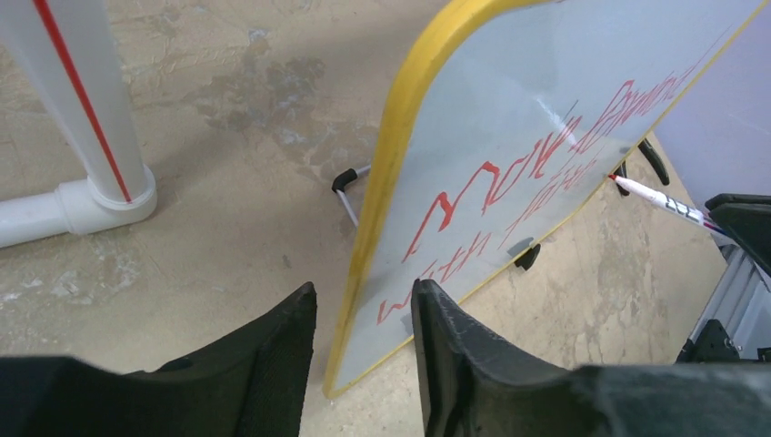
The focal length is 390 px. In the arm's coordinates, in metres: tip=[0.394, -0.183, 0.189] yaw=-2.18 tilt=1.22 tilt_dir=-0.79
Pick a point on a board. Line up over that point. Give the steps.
Board: at (539, 84)
Spot straight below the gripper: (370, 285)
Offset right in the picture ≈ 0.029 m
Offset up in the picture ≈ 0.056 m
Picture right, in the arm's axes = (cos(yaw), sin(yaw)) = (cos(-2.18), sin(-2.18)) = (-0.572, -0.820)
Picture up, in the arm's axes = (-sin(yaw), cos(yaw)) = (0.820, -0.572)
Move = offset right × picture right + offset up × picture up = 0.029 × (-0.572, -0.820) + 0.056 × (0.820, -0.572) = (0.029, -0.056) m
New position = tip + move = (0.394, -0.183) + (0.029, -0.056) = (0.423, -0.239) m
Length of the move = √(0.029² + (-0.056)²) = 0.063 m
Lined up before moving (within 0.02 m)? 0.063 ≥ 0.02, so no
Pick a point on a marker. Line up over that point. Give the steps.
Marker: at (673, 204)
Spot straight below the gripper: (370, 285)
Offset right in the picture ≈ 0.236 m
Offset up in the picture ≈ 0.077 m
Picture right, in the arm's axes = (cos(yaw), sin(yaw)) = (cos(-2.18), sin(-2.18)) = (-0.572, -0.820)
Picture up, in the arm's axes = (-sin(yaw), cos(yaw)) = (0.820, -0.572)
Move = offset right × picture right + offset up × picture up = 0.236 × (-0.572, -0.820) + 0.077 × (0.820, -0.572) = (-0.072, -0.238) m
New position = tip + move = (0.394, -0.183) + (-0.072, -0.238) = (0.322, -0.421) m
Length of the move = √((-0.072)² + (-0.238)²) = 0.249 m
Lined up before moving (within 0.02 m)? 0.249 ≥ 0.02, so no
